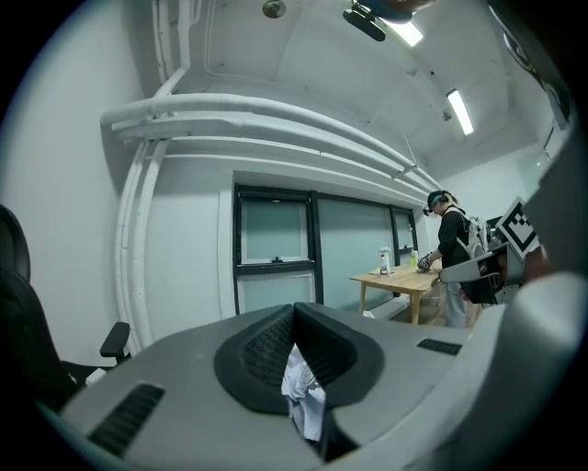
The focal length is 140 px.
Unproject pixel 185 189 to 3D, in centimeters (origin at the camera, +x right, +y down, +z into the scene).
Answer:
(-88.8, -35.8, 95.4)

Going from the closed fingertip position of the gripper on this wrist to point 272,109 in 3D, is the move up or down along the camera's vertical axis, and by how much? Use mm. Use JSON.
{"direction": "up", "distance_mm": 878}

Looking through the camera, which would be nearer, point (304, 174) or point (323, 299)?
point (304, 174)

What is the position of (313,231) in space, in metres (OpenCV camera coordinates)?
(0.242, -0.022, 1.581)

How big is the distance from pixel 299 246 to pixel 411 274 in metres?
1.221

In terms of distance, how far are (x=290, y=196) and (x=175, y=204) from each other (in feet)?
3.739

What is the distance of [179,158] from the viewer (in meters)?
0.956

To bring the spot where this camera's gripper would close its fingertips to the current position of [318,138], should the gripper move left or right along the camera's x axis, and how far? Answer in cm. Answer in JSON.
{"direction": "right", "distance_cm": 21.2}

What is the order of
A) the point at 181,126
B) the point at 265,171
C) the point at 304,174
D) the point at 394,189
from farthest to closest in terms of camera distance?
the point at 394,189 → the point at 304,174 → the point at 265,171 → the point at 181,126

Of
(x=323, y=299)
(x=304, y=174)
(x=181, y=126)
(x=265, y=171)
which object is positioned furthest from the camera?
(x=323, y=299)

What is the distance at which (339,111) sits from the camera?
1.653 metres

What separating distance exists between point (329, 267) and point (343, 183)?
1.019 metres

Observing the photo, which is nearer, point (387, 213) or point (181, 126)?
point (181, 126)

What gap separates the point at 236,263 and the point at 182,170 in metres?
0.985

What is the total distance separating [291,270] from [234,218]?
806 millimetres

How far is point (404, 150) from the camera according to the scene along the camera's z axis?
2.299 meters

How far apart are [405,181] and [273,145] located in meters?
2.025

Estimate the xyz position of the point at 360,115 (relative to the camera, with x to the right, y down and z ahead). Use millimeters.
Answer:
(1139, -1976, 1775)

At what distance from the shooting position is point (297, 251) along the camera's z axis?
1.583 metres

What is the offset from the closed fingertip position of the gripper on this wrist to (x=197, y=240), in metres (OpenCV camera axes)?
(-0.740, 0.003, 0.833)

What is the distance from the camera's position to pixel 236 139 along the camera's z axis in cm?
102.2

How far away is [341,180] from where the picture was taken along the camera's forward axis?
4.970ft

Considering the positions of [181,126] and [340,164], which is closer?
[181,126]

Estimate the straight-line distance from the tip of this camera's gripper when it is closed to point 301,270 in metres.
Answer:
1.480

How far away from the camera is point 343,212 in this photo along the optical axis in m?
1.855

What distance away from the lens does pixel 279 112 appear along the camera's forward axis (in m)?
0.767

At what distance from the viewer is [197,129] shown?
75.9 cm
